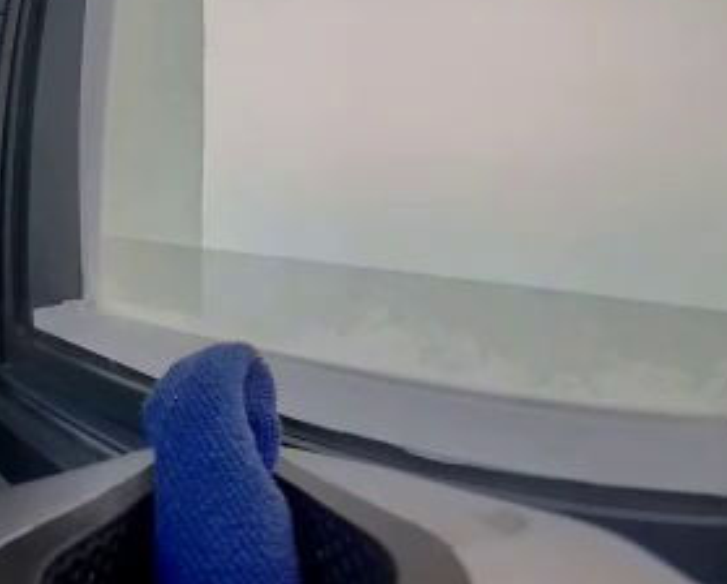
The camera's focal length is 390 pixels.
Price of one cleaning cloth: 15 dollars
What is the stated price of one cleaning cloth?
15 dollars
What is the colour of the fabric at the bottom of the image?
Blue
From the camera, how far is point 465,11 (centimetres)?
13.9 centimeters.
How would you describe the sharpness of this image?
Rather soft and slightly blurry
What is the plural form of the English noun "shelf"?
Shelves
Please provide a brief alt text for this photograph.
A piece of folded textured fabric is held up in front of a pale, partly smeared pane with a dark frame.
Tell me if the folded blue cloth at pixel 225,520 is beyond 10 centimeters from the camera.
No.
